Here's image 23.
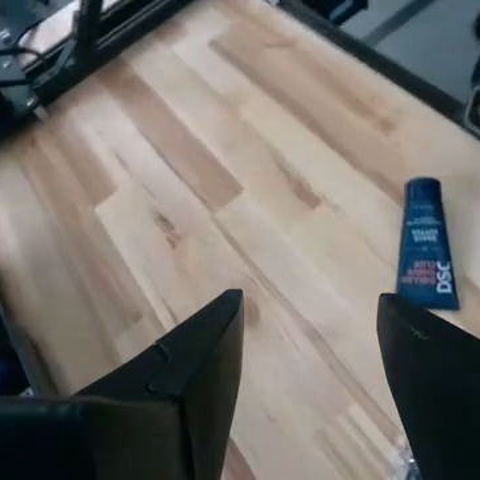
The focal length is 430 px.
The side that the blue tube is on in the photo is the right.
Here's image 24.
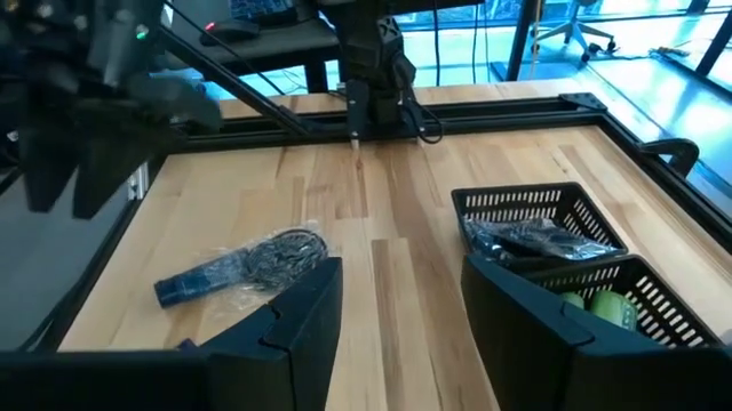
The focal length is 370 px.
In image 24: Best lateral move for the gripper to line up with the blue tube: left.
